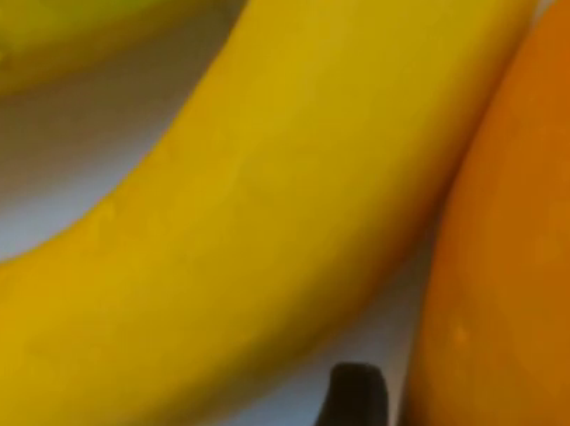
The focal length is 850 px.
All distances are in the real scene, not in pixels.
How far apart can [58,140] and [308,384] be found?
0.061 metres

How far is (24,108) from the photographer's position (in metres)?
0.149

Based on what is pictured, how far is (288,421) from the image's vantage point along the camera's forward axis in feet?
0.499

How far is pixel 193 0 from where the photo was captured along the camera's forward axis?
5.18 inches

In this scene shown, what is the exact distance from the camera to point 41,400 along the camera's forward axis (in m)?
0.122

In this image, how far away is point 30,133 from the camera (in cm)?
14.9

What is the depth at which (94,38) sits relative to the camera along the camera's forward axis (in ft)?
0.428

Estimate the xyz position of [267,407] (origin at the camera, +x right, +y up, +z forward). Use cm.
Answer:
(-0.3, -3.5, 15.2)

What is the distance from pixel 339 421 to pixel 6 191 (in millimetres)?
84

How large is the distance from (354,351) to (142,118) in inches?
2.16

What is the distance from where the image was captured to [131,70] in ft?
0.479

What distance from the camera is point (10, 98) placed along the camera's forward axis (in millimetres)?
149

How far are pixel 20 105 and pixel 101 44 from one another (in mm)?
25

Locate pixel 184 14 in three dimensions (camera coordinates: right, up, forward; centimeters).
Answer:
(-1.6, 3.1, 13.5)

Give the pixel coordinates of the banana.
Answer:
[222, 257]
